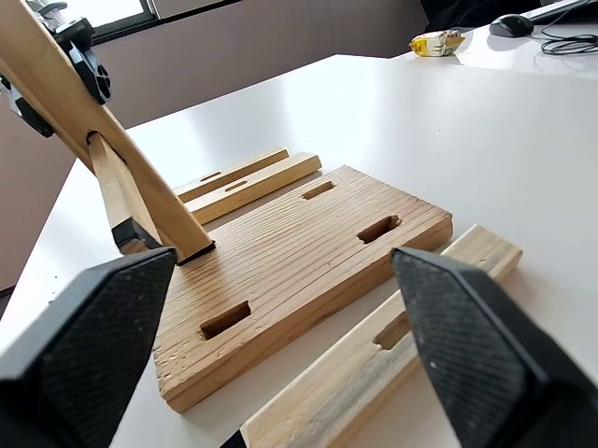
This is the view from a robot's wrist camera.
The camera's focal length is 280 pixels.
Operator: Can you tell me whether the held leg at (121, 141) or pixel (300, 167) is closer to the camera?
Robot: held leg at (121, 141)
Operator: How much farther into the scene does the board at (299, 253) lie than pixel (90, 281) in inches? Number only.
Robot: 6.1
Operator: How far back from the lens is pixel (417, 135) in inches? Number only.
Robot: 14.9
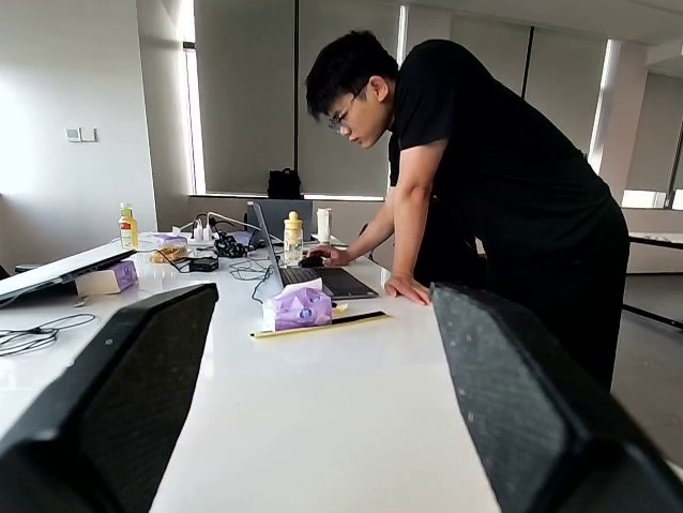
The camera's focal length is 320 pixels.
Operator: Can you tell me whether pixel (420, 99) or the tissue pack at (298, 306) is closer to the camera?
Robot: tissue pack at (298, 306)
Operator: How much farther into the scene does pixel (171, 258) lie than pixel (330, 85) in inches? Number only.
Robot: 9.2
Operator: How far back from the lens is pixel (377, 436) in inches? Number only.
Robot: 13.7
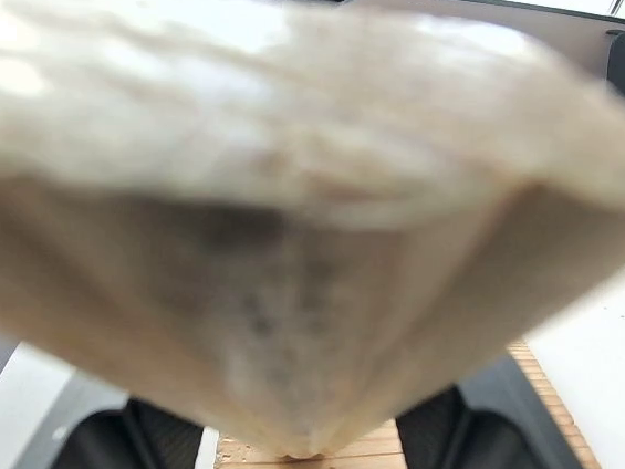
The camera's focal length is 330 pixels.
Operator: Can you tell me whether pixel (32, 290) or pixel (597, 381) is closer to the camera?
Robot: pixel (32, 290)
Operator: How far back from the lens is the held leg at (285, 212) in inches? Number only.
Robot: 1.5
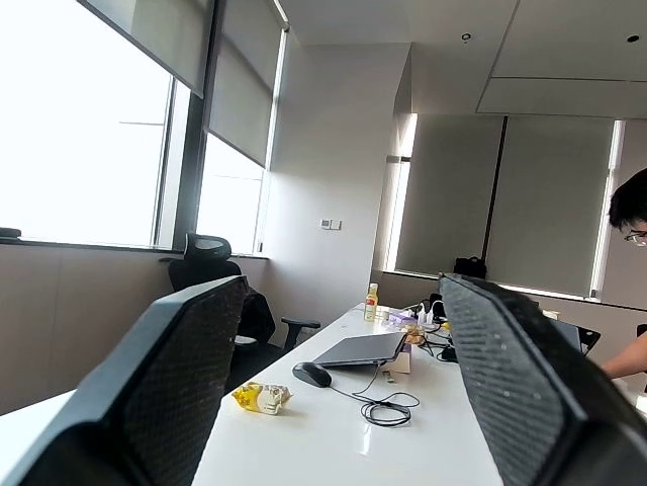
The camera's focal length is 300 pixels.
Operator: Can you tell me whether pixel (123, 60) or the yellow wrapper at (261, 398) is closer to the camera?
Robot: yellow wrapper at (261, 398)
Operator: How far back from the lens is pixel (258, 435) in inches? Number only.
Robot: 19.6
